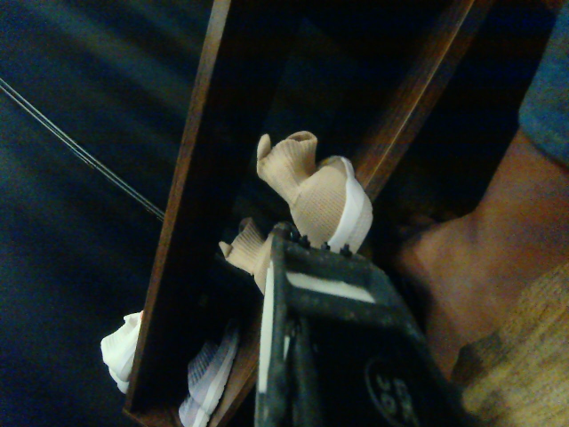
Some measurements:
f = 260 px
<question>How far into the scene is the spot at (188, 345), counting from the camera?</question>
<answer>38.0 centimeters or so.</answer>
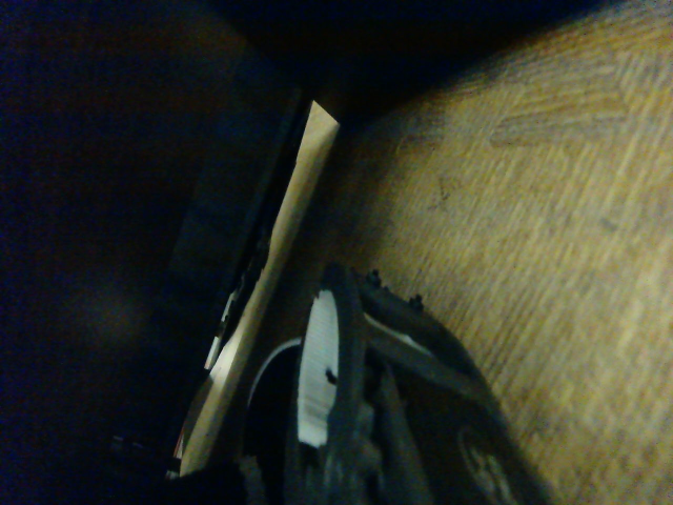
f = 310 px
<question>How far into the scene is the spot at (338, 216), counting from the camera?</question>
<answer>18.8 centimeters or so.</answer>
